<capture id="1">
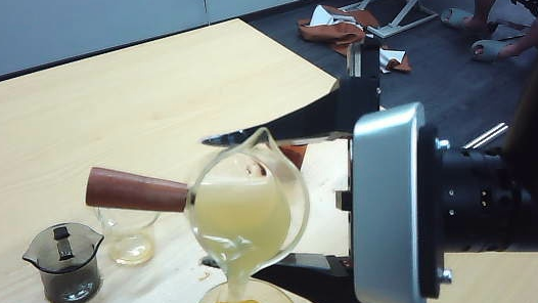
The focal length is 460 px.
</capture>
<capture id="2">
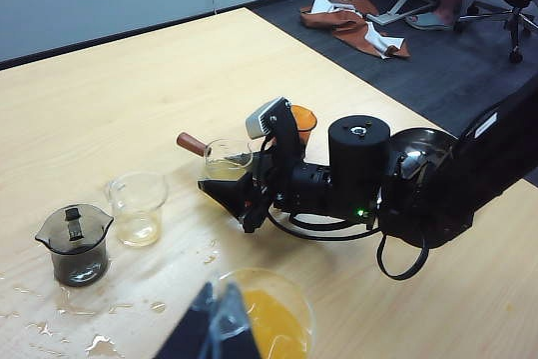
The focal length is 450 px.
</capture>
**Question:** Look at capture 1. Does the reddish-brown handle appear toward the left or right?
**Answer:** left

